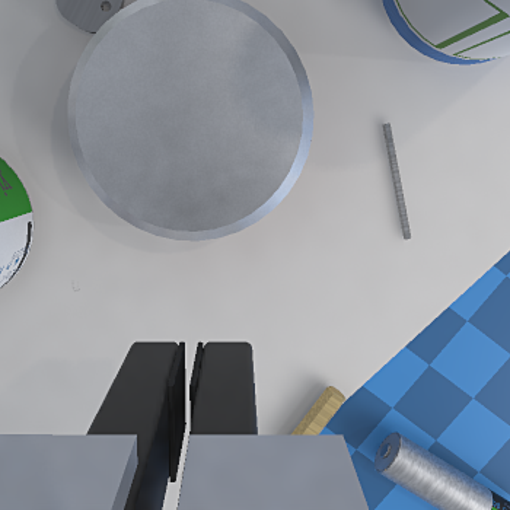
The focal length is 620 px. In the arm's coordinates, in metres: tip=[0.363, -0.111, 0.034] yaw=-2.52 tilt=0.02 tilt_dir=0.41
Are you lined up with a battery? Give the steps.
Battery: at (433, 478)
Where the gripper would land: (219, 269)
Offset right in the image ≈ 0.087 m
Offset up in the image ≈ -0.082 m
Image right, in the arm's axes = (cos(yaw), sin(yaw)) = (cos(-2.52), sin(-2.52)) = (-0.813, -0.582)
Image up, in the arm's axes = (-sin(yaw), cos(yaw)) = (0.582, -0.813)
Move = offset right * image right + offset up * image up = 0.087 * (-0.813, -0.582) + (-0.082) * (0.582, -0.813) = (-0.118, 0.016) m
New position = tip + move = (0.363, -0.111) + (-0.118, 0.016) = (0.245, -0.095) m
Distance to move = sqrt((-0.118)^2 + 0.016^2) = 0.119 m
Lined up (within 0.02 m)? 0.119 >= 0.02, so no
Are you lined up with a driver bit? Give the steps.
Driver bit: at (397, 181)
Where the gripper would land: (219, 269)
Offset right in the image ≈ 0.070 m
Offset up in the image ≈ 0.036 m
Image right, in the arm's axes = (cos(yaw), sin(yaw)) = (cos(-2.52), sin(-2.52)) = (-0.813, -0.582)
Image up, in the arm's axes = (-sin(yaw), cos(yaw)) = (0.582, -0.813)
Move = offset right * image right + offset up * image up = 0.070 * (-0.813, -0.582) + 0.036 * (0.582, -0.813) = (-0.036, -0.070) m
New position = tip + move = (0.363, -0.111) + (-0.036, -0.070) = (0.327, -0.181) m
Distance to move = sqrt((-0.036)^2 + (-0.070)^2) = 0.079 m
Lined up (within 0.02 m)? 0.079 >= 0.02, so no
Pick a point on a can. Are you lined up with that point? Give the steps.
Can: at (190, 114)
Where the gripper would land: (219, 269)
Offset right in the image ≈ -0.009 m
Offset up in the image ≈ 0.060 m
Image right, in the arm's axes = (cos(yaw), sin(yaw)) = (cos(-2.52), sin(-2.52)) = (-0.813, -0.582)
Image up, in the arm's axes = (-sin(yaw), cos(yaw)) = (0.582, -0.813)
Move = offset right * image right + offset up * image up = -0.009 * (-0.813, -0.582) + 0.060 * (0.582, -0.813) = (0.042, -0.044) m
New position = tip + move = (0.363, -0.111) + (0.042, -0.044) = (0.405, -0.155) m
Distance to move = sqrt(0.042^2 + (-0.044)^2) = 0.061 m
Lined up (within 0.02 m)? 0.061 >= 0.02, so no
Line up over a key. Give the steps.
Key: at (89, 5)
Where the gripper would land: (219, 269)
Offset right in the image ≈ -0.049 m
Offset up in the image ≈ 0.102 m
Image right, in the arm's axes = (cos(yaw), sin(yaw)) = (cos(-2.52), sin(-2.52)) = (-0.813, -0.582)
Image up, in the arm's axes = (-sin(yaw), cos(yaw)) = (0.582, -0.813)
Move = offset right * image right + offset up * image up = -0.049 * (-0.813, -0.582) + 0.102 * (0.582, -0.813) = (0.099, -0.054) m
New position = tip + move = (0.363, -0.111) + (0.099, -0.054) = (0.462, -0.165) m
Distance to move = sqrt(0.099^2 + (-0.054)^2) = 0.113 m
Lined up before the move (within 0.02 m)? 0.113 >= 0.02, so no
